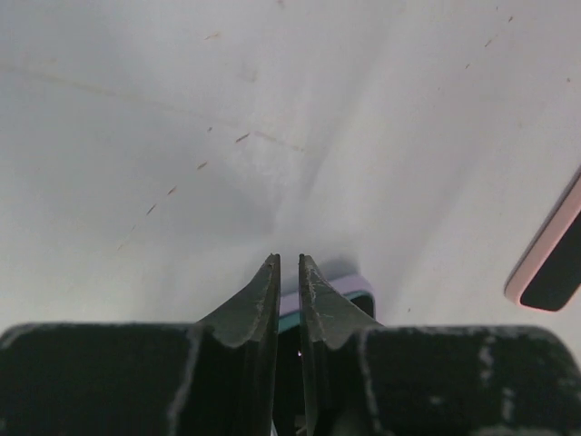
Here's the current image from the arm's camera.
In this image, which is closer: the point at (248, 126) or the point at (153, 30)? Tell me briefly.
Looks like the point at (153, 30).

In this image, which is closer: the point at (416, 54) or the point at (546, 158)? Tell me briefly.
Looks like the point at (416, 54).

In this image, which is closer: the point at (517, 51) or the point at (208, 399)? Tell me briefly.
Looks like the point at (208, 399).

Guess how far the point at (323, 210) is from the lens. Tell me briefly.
The point at (323, 210) sits about 17.4 cm away.

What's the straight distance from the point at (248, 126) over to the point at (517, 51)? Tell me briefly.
The distance is about 14.5 cm.

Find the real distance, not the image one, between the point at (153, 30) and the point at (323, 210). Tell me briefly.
Approximately 10.1 cm.

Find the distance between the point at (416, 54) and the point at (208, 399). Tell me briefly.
Somewhere around 16.3 cm.

